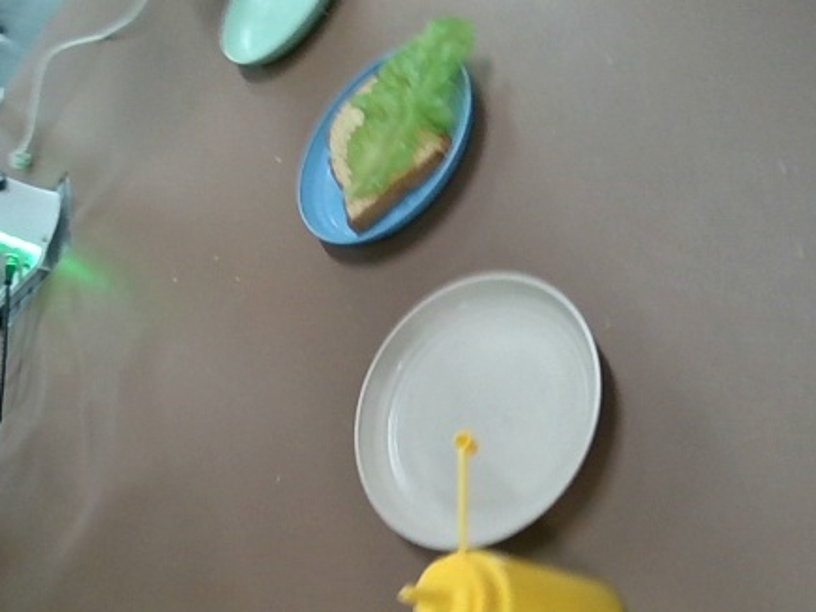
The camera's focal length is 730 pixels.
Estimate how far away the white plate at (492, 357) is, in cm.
50.0
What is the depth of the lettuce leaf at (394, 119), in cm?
59.5
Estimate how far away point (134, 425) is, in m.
0.828
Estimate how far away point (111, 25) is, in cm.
129.2
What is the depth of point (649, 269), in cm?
46.6
